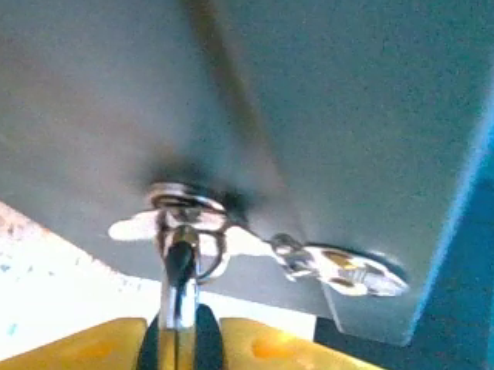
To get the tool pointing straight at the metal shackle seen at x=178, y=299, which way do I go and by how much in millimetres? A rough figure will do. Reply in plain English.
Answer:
Just 0 mm to the left and 19 mm up.
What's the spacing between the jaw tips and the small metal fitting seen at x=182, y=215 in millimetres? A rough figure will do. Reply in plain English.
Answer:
That's about 26 mm.
